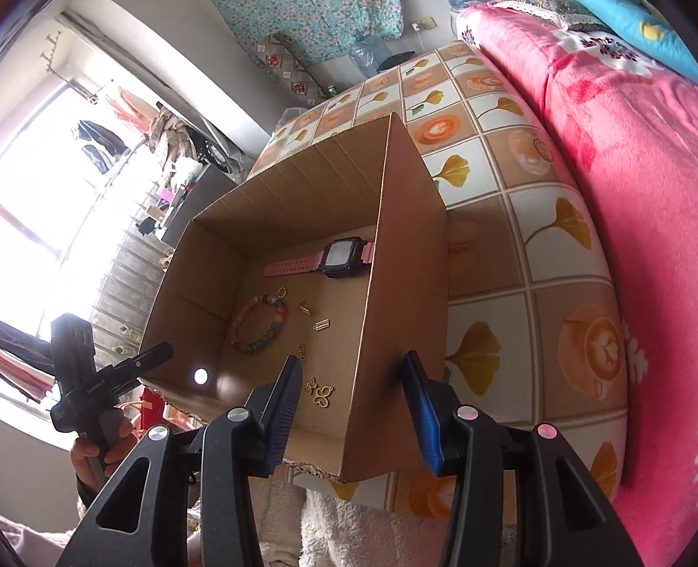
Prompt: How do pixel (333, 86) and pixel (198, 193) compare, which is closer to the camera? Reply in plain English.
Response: Between pixel (333, 86) and pixel (198, 193), the lens is nearest to pixel (198, 193).

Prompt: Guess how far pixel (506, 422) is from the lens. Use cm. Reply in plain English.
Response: The distance from the camera to pixel (506, 422) is 14.3 cm.

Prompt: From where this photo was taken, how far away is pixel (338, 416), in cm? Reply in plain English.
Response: In this image, the depth of pixel (338, 416) is roughly 21.3 cm.

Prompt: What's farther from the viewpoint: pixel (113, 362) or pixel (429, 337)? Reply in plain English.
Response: Of pixel (113, 362) and pixel (429, 337), the more remote from the camera is pixel (113, 362).

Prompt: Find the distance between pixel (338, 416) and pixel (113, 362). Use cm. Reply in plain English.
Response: Going straight from pixel (338, 416) to pixel (113, 362) covers 262.2 cm.

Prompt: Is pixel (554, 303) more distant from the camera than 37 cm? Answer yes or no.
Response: no

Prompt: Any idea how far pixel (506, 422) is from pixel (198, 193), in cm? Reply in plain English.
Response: From pixel (506, 422) to pixel (198, 193) it is 174.6 cm.

